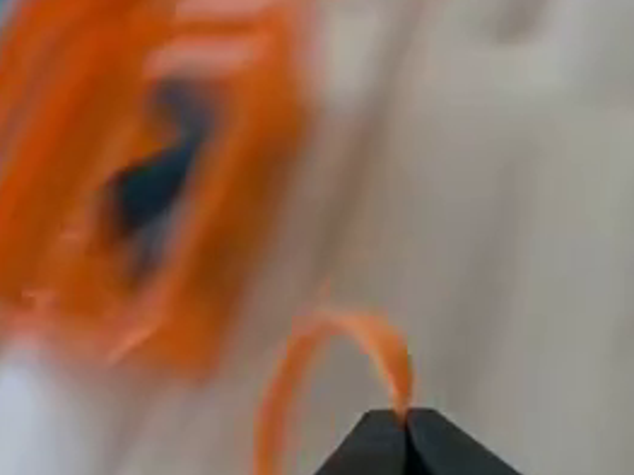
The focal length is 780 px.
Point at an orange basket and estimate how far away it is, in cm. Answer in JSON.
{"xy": [75, 237], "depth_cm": 30.0}
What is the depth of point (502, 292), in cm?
24.0
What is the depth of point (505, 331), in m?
0.23
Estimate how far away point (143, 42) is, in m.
0.31
